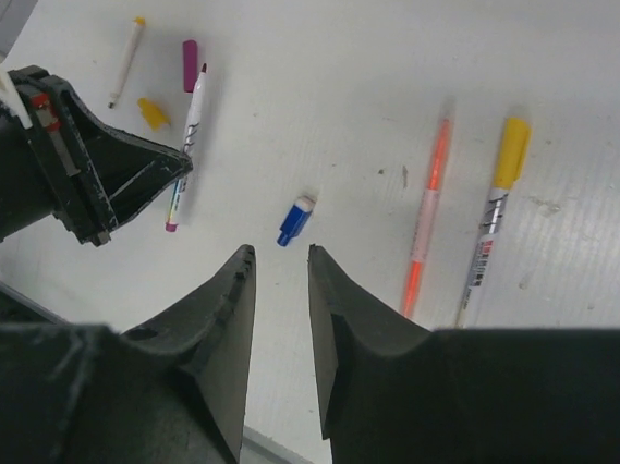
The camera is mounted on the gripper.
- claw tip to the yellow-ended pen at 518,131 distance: 17.9 centimetres.
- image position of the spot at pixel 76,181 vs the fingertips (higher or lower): Higher.
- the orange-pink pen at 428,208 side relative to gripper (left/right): Right.
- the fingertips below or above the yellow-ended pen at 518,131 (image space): Below.
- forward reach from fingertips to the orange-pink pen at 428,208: 9.1 centimetres.
